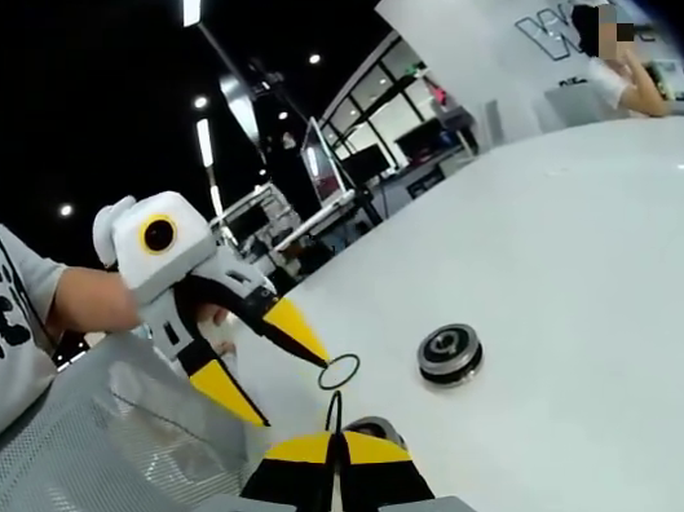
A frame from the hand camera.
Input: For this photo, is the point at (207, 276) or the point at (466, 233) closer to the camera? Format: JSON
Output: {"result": "point at (207, 276)"}
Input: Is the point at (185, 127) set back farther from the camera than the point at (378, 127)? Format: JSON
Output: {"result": false}
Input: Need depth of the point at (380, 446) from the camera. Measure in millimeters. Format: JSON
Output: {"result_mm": 79}
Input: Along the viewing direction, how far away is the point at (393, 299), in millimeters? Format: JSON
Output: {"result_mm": 298}
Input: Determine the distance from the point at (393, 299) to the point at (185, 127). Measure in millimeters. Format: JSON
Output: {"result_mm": 3144}
